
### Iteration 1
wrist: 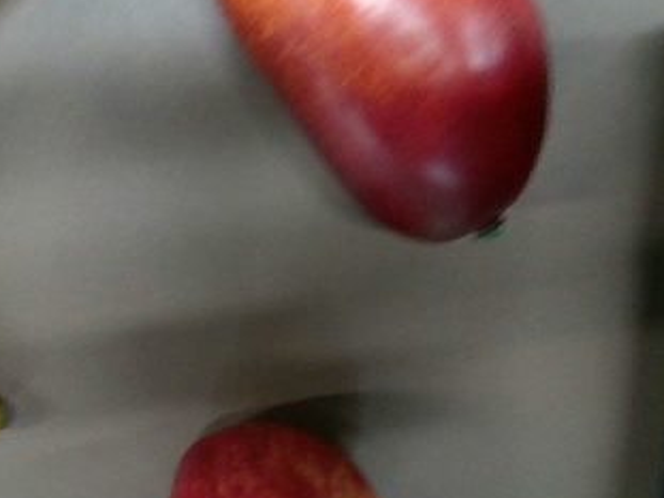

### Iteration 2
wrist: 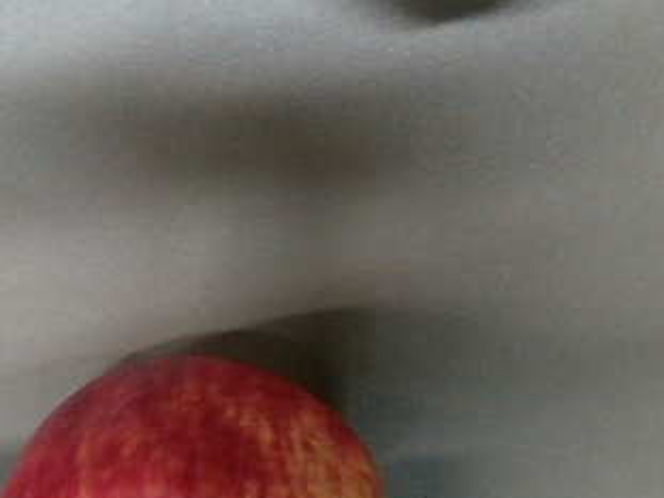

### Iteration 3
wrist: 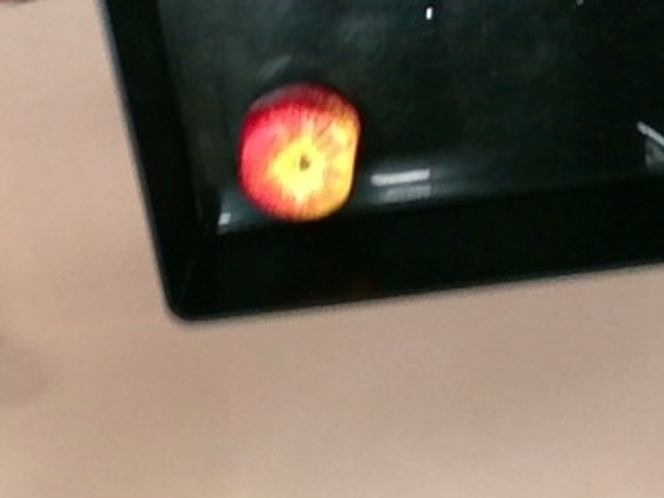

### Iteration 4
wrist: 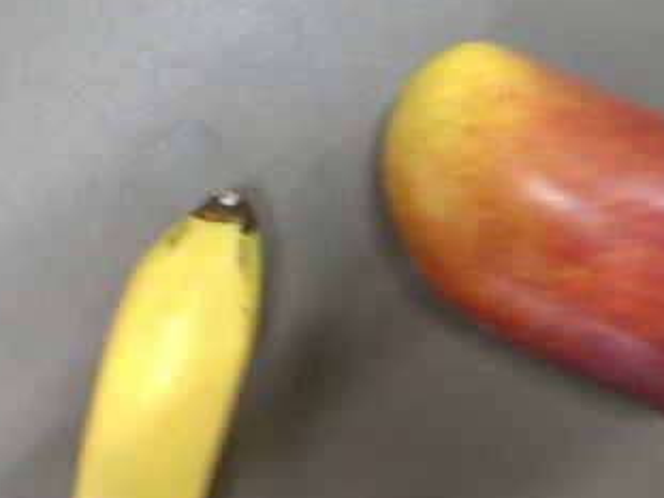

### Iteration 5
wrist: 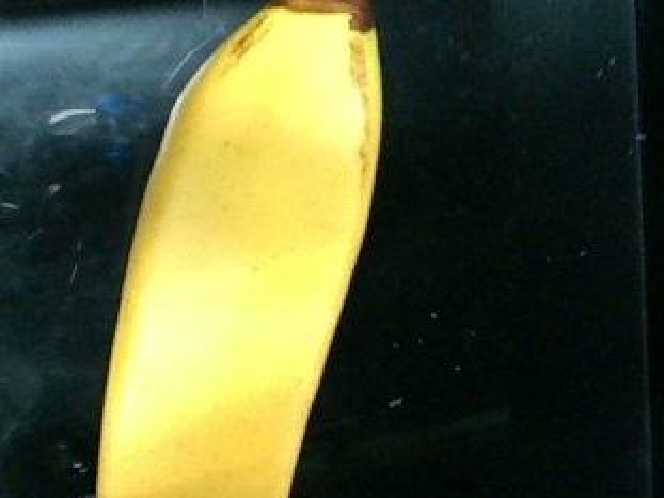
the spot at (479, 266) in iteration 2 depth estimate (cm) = 17.0
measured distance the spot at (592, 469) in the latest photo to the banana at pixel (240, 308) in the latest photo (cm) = 14.4
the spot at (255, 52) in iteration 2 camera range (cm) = 15.1
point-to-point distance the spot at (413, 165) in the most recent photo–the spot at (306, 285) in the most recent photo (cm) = 8.0
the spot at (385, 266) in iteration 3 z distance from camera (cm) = 45.5
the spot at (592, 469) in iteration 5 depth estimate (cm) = 23.1
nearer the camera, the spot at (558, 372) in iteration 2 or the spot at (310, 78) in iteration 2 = spot at (310, 78) in iteration 2
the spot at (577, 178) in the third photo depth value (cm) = 51.3
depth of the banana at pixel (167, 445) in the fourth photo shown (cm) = 19.6
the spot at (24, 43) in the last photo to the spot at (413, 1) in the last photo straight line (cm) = 8.8
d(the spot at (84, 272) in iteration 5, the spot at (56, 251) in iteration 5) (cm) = 0.8
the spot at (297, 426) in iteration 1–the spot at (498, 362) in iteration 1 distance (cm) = 6.8
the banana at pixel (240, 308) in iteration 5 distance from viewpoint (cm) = 12.6
